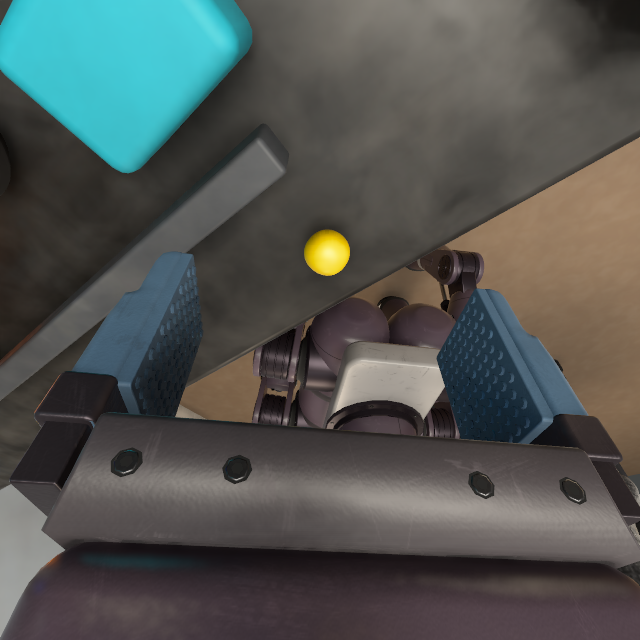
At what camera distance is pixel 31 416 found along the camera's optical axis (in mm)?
389

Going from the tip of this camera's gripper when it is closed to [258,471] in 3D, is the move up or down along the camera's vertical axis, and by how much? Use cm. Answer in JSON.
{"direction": "down", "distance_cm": 2.8}

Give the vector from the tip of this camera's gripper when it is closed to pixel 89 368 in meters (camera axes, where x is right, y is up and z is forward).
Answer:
(-0.054, -0.013, -0.055)

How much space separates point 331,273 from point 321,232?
1.03 inches

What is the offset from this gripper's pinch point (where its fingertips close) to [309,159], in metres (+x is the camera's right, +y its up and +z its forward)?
(-0.010, 0.088, 0.070)

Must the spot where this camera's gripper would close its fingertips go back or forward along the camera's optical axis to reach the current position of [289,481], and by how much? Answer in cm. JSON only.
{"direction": "back", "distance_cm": 7.2}

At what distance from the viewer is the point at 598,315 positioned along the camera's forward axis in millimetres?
1304

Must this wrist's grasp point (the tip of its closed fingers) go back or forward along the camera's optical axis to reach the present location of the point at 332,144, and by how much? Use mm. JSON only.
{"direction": "forward", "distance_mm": 65}

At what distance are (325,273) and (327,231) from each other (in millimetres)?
26

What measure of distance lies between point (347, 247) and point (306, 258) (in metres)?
0.03

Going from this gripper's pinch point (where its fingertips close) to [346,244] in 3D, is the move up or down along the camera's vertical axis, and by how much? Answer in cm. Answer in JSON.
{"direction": "up", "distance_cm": 4.5}

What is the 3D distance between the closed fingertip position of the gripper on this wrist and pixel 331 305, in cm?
14.8

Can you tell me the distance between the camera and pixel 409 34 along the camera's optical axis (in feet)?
0.54

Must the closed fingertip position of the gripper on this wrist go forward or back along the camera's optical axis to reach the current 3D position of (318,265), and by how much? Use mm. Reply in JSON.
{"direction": "forward", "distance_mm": 89}

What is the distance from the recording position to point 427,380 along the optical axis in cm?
61.0

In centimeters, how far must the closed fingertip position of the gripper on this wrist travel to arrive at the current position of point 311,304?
14.6

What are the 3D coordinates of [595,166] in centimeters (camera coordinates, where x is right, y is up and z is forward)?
(72.8, 40.5, 93.6)

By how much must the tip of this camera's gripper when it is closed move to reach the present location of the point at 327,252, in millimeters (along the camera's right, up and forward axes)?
(1, 38, 85)

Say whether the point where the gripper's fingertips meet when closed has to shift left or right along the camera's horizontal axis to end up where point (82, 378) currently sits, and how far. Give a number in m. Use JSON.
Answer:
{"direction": "left", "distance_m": 0.053}

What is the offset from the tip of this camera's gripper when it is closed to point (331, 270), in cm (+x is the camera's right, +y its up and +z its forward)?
(0.3, 2.8, 9.1)
